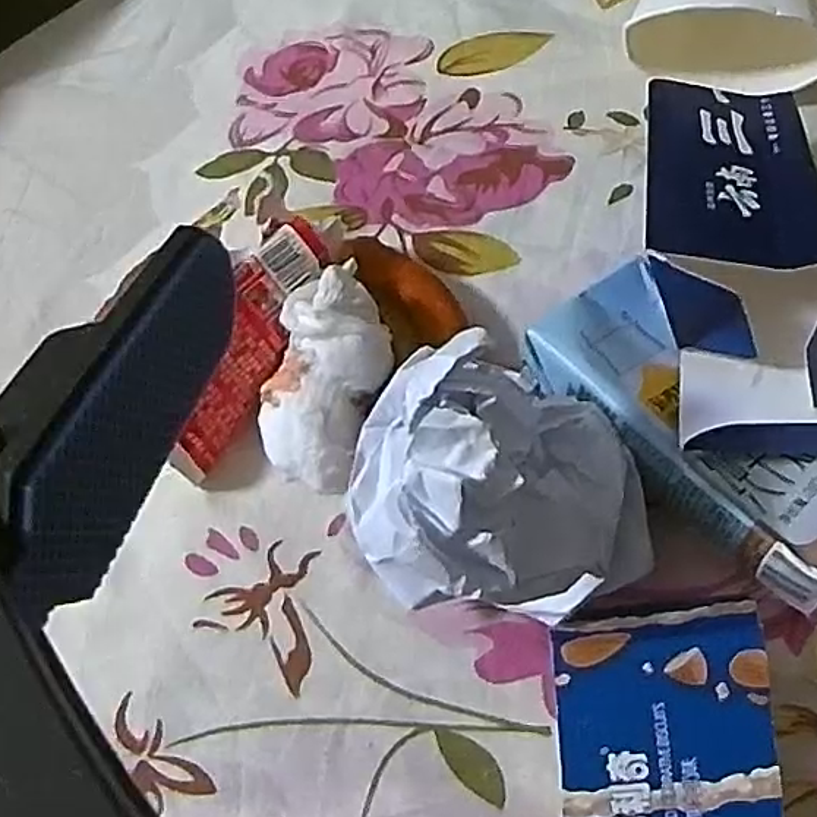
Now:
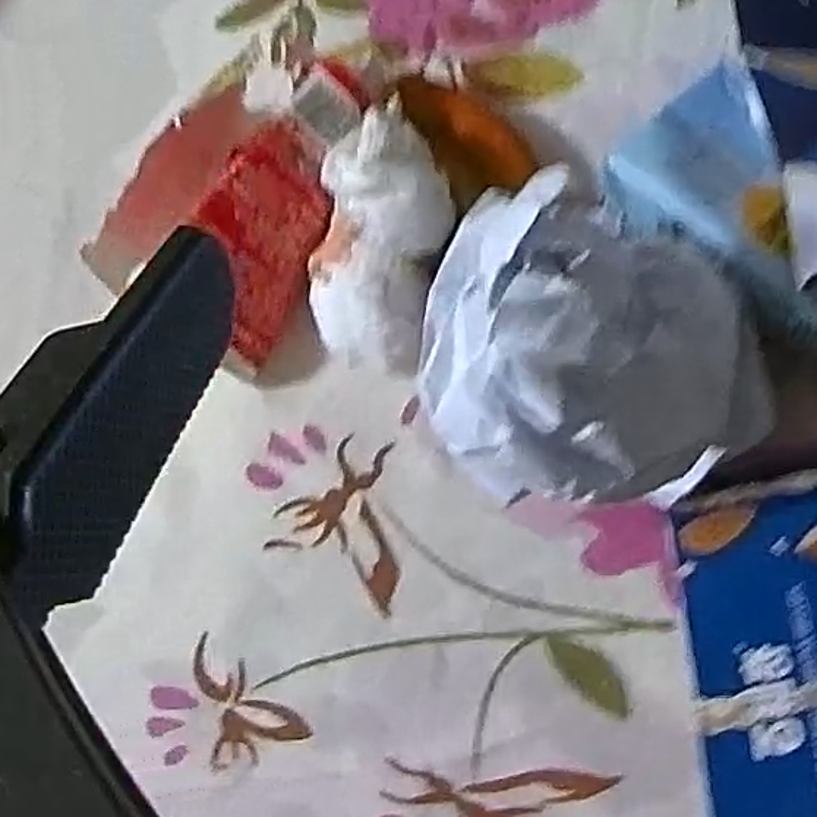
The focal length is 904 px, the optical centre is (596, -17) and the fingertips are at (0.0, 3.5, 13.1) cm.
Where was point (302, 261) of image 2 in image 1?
[255, 388]
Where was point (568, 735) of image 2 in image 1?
out of view
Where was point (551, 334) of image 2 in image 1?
[457, 456]
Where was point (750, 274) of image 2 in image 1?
[640, 438]
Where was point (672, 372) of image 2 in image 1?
[561, 510]
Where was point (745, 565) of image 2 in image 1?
[616, 681]
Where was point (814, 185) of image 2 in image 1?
[704, 367]
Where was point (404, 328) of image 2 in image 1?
[338, 453]
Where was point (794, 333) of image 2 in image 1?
[675, 489]
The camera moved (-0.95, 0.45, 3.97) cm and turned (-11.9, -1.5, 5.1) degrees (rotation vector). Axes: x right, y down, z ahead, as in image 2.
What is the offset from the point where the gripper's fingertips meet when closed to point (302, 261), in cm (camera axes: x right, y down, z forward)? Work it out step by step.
Match in image 1: (255, 388)
Lens distortion: too large to triangulate
Estimated depth ~ 23.1 cm
Right of the camera ~ -8.1 cm
Down from the camera ~ 7.6 cm
From the fingertips = (right, down, depth) - fingertips = (-8.1, 7.6, 23.1) - (0.0, 3.5, 13.1) = (-8.1, 4.1, 10.0) cm
Would the fingertips close on that exact spot? no
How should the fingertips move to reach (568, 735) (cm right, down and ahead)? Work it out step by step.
Match in image 1: out of view, so can't triangulate
Estimated depth ~ 15.7 cm
Right of the camera ~ -0.7 cm
Down from the camera ~ 17.6 cm
From the fingertips = (right, down, depth) - fingertips = (-0.7, 17.6, 15.7) - (0.0, 3.5, 13.1) = (-0.7, 14.1, 2.6) cm
Would the fingertips close on that exact spot? no
